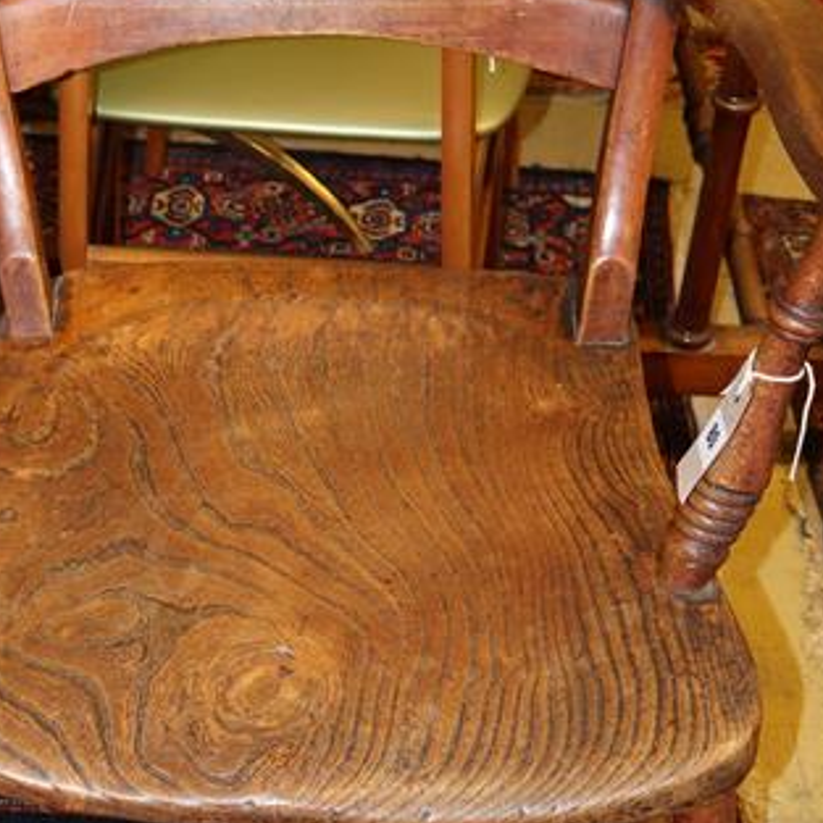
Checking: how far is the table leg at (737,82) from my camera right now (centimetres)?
182.2 centimetres.
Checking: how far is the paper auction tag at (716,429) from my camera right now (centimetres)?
131.0 centimetres.
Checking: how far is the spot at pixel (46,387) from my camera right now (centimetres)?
141.6 centimetres.
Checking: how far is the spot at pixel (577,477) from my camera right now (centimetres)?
136.4 centimetres.
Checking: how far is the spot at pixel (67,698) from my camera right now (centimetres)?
124.8 centimetres.
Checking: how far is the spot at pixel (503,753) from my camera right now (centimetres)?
122.4 centimetres.
